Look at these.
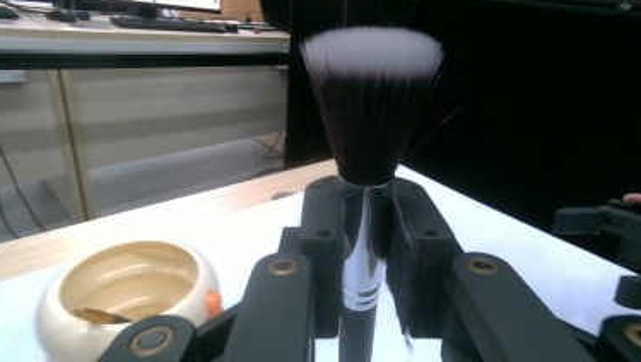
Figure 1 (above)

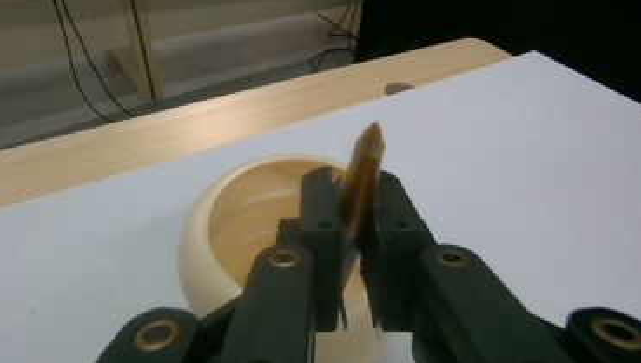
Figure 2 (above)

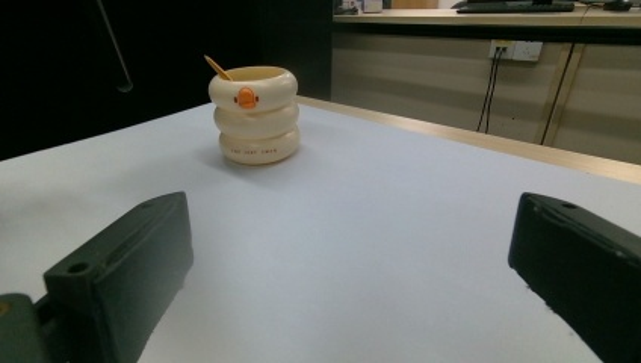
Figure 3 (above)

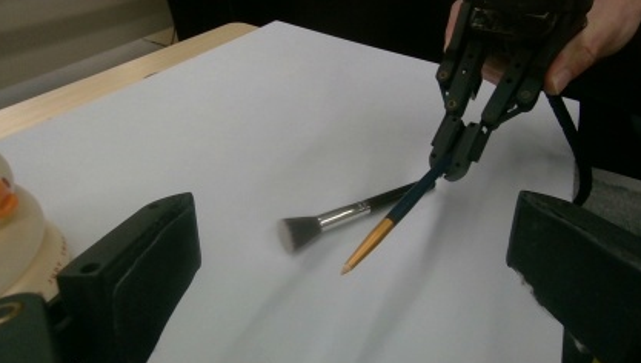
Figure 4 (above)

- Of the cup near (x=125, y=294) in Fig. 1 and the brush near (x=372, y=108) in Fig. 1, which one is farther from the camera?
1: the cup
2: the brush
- 1
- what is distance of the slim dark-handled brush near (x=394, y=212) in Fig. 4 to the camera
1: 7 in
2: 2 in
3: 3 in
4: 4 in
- 1
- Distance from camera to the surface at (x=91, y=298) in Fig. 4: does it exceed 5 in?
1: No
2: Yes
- 1
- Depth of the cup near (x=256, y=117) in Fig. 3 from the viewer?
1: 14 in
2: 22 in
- 1
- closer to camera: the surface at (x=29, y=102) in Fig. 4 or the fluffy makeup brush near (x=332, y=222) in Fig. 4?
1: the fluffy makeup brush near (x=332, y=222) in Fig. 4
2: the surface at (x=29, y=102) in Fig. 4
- 1
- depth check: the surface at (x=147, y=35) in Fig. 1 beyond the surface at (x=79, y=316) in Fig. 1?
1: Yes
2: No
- 1
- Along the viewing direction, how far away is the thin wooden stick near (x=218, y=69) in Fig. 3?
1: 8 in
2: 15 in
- 2
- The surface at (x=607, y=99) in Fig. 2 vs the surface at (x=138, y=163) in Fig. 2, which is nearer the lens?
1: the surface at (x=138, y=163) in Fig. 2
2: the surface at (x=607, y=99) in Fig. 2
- 1
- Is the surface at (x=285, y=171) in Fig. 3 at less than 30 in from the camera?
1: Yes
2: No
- 1
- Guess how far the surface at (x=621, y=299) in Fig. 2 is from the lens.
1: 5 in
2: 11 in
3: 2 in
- 2
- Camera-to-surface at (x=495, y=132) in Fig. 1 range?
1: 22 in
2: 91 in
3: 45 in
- 3
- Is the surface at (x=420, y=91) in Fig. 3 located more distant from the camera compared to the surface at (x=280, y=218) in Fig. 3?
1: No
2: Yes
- 2
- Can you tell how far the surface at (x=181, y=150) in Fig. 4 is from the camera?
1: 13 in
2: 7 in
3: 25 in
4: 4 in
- 1
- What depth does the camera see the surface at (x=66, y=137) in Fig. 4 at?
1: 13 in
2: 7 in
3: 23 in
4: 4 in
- 1
